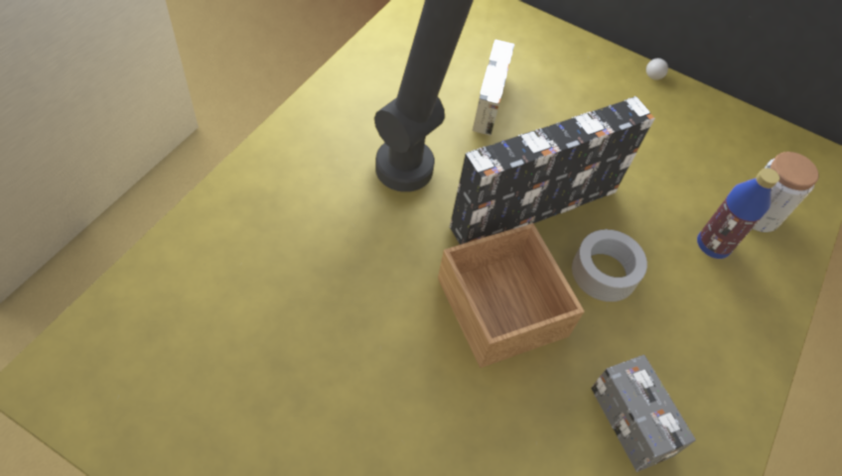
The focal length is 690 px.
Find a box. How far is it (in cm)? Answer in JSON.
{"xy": [641, 413], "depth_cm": 96.7}
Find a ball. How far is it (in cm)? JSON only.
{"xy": [656, 68], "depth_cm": 142.8}
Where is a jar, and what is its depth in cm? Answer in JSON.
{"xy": [787, 188], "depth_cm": 116.1}
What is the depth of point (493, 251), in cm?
113.1
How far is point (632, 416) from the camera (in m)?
0.964
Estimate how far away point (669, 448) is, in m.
0.942
